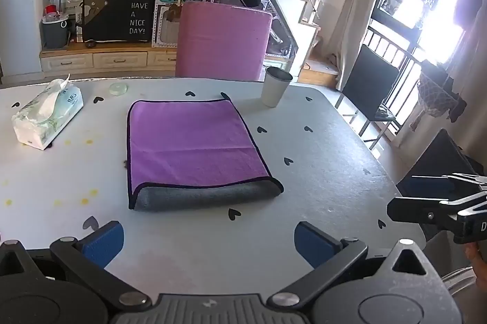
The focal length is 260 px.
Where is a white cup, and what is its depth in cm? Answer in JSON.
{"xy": [276, 91], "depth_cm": 69.6}
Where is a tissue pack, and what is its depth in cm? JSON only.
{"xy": [49, 115], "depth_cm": 46.5}
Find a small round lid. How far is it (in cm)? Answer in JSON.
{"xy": [119, 89], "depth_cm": 65.0}
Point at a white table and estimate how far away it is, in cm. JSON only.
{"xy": [331, 174], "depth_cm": 58.9}
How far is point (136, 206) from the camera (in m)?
0.428
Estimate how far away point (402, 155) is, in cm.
209.4
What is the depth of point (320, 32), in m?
2.706
